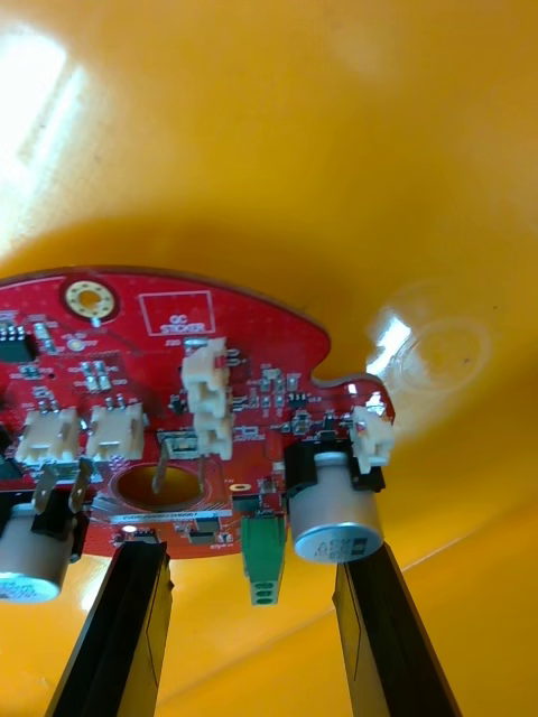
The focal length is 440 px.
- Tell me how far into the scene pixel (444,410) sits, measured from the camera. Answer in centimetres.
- 9.4 cm
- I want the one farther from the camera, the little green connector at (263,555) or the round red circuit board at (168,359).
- the little green connector
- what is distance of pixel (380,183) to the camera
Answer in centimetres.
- 6.6 cm
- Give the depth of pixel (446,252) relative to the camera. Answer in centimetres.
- 7.3 cm
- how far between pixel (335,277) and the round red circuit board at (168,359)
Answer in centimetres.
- 3.1 cm
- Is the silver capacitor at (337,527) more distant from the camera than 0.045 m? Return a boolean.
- true
